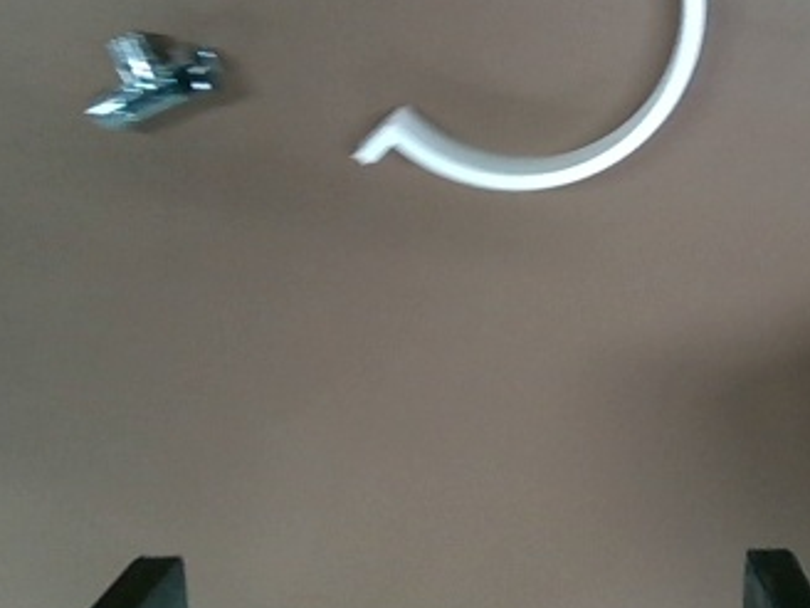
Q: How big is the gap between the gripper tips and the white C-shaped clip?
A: 0.292 m
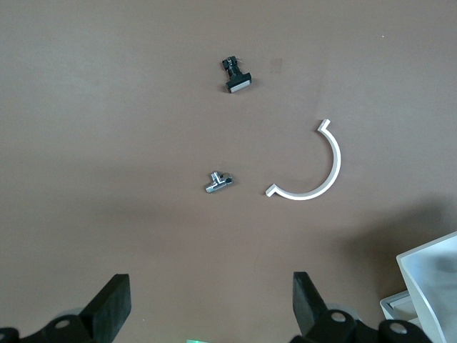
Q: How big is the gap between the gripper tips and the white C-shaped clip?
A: 0.423 m
